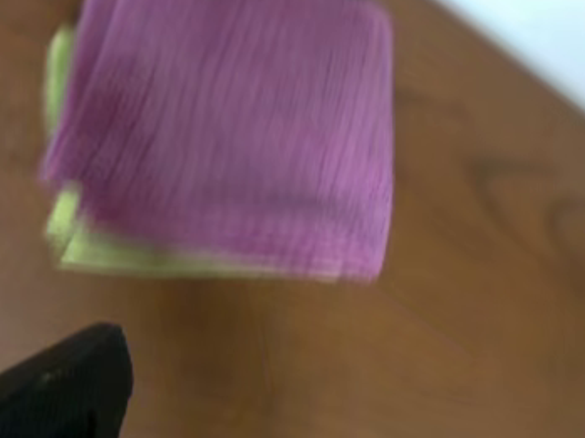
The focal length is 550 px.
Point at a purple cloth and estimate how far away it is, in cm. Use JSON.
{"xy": [222, 145], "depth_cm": 23.2}
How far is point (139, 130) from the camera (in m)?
0.21
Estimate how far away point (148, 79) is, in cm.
21.9
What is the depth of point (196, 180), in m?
0.22
